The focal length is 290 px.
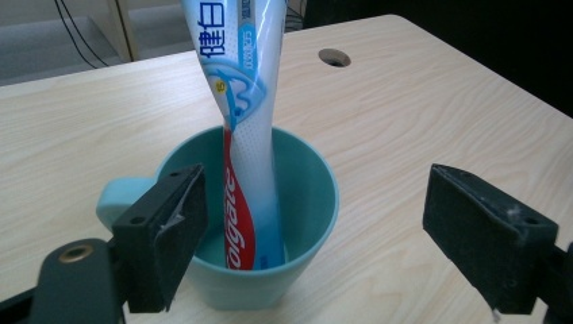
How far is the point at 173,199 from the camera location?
76 millimetres

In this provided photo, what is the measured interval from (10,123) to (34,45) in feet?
4.922

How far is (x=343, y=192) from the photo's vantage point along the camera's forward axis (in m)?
0.275

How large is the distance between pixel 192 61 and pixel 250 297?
0.308 m

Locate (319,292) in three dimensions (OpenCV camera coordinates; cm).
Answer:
(2.4, 9.5, 21.3)

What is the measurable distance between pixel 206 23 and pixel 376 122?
10.78 inches

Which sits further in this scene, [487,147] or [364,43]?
[364,43]

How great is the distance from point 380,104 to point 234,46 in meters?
0.296

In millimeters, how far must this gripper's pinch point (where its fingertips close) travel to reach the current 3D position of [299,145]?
56

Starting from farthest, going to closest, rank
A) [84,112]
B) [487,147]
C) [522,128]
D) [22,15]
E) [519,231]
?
[22,15] > [522,128] > [487,147] > [84,112] > [519,231]

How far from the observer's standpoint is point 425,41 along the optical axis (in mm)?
524

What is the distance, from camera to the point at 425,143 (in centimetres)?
34.1

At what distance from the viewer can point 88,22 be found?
151.5cm

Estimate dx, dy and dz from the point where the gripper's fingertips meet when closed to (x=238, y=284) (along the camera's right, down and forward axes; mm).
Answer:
(-30, 45, 12)

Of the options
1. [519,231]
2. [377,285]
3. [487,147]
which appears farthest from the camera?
[487,147]

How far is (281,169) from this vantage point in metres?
0.181

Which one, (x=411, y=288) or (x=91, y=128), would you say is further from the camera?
(x=91, y=128)

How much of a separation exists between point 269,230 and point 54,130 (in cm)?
24.2

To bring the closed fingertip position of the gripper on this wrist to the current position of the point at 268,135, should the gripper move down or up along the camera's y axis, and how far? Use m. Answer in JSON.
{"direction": "up", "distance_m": 0.020}

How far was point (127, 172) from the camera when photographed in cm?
25.0

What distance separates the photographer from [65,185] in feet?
0.763

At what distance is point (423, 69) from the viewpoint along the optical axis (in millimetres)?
455

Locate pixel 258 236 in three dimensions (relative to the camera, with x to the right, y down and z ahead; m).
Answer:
(-0.014, 0.037, 0.145)

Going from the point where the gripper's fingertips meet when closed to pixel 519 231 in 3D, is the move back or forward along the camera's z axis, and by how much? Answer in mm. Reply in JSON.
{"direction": "back", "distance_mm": 51}

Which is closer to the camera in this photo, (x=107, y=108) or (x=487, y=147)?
(x=107, y=108)

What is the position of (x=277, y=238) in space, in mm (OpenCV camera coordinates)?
(-5, 39, 152)

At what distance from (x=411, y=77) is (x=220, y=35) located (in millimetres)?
387
